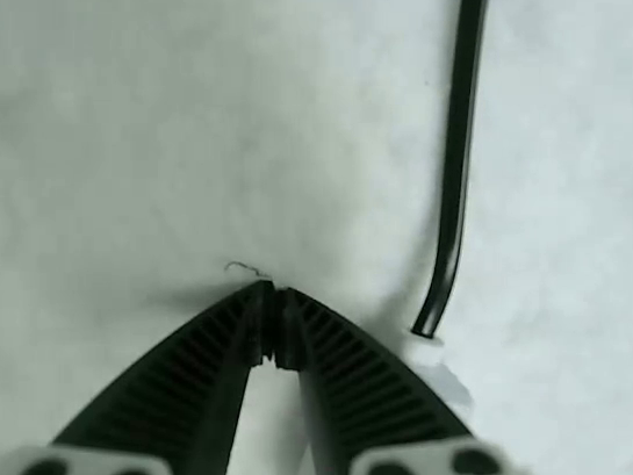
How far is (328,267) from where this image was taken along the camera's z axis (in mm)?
144

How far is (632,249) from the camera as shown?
0.155m

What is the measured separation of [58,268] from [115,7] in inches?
2.61

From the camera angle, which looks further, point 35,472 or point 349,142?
point 349,142

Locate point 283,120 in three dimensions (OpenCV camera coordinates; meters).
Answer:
(-0.008, -0.030, 0.132)

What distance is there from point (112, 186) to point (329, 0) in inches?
2.77

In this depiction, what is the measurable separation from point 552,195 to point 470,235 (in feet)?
0.080

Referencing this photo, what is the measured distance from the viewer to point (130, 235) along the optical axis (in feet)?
0.442

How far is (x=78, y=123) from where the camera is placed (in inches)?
4.95

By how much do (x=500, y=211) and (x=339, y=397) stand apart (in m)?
0.077

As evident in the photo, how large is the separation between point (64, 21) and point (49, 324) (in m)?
0.076

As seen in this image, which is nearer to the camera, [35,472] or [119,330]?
[35,472]

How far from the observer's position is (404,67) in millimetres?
133

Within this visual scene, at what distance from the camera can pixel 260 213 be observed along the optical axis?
0.138m

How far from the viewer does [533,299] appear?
0.505 ft

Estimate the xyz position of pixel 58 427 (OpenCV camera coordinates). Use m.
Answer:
(-0.072, 0.053, 0.145)

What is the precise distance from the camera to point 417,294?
0.149 meters

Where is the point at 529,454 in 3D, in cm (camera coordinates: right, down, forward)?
(6.5, 6.6, 16.6)

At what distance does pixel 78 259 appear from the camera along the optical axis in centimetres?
13.4

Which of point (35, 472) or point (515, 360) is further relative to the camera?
point (515, 360)
